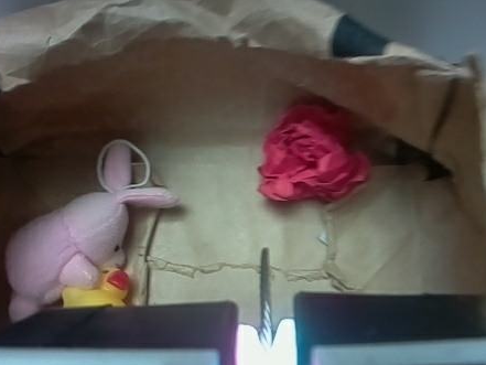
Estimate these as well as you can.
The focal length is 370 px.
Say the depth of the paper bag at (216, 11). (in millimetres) Approximately 140 mm
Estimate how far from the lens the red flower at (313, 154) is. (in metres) Approximately 0.181 m
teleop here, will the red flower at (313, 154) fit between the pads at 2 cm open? No
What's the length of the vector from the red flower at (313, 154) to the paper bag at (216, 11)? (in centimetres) Approximately 7.9 cm
